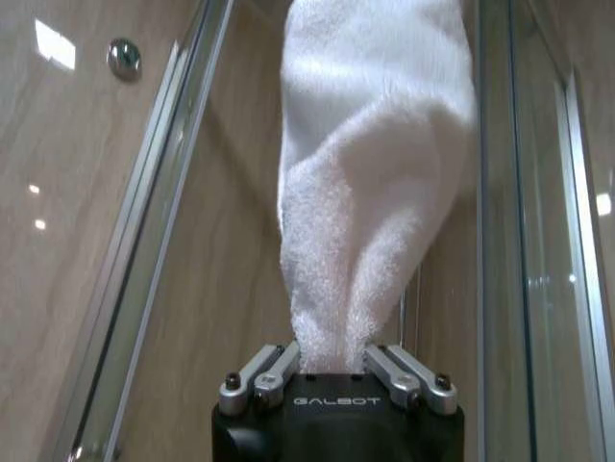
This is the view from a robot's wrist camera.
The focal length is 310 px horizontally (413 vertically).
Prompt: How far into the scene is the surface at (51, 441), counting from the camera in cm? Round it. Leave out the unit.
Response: 69

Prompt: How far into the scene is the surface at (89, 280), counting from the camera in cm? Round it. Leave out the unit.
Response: 80

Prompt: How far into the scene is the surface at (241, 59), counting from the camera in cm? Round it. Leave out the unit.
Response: 123

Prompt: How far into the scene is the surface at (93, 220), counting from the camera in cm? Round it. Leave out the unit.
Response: 82

